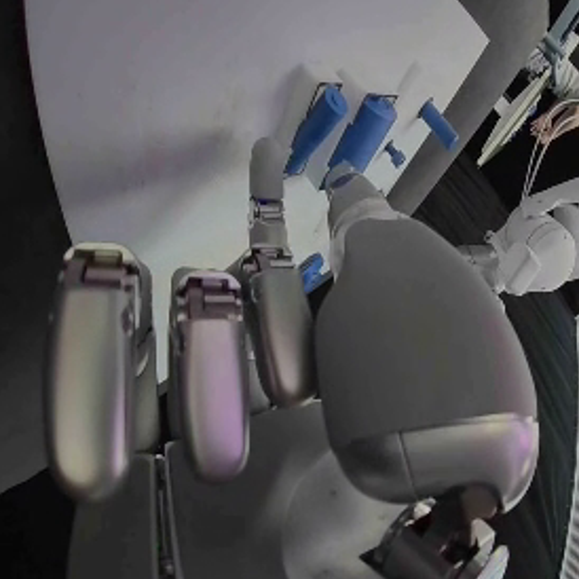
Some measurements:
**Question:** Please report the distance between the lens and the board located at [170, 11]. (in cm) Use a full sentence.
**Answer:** From the viewpoint of this photo, the board located at [170, 11] is 6.7 centimeters away.

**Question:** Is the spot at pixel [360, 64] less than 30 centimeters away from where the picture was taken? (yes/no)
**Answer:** Yes

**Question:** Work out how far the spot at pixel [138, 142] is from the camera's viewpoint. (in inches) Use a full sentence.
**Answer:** Looking through the camera, the spot at pixel [138, 142] is about 3.8 inches away.

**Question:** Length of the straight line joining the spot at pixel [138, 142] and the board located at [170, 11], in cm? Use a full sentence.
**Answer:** The direct distance between the spot at pixel [138, 142] and the board located at [170, 11] works out to 4.3 centimeters.

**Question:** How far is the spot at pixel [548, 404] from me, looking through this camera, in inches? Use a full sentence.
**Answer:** From where the picture was taken, the spot at pixel [548, 404] is about 43.6 inches away.

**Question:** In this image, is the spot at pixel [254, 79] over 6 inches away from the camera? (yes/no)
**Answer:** No

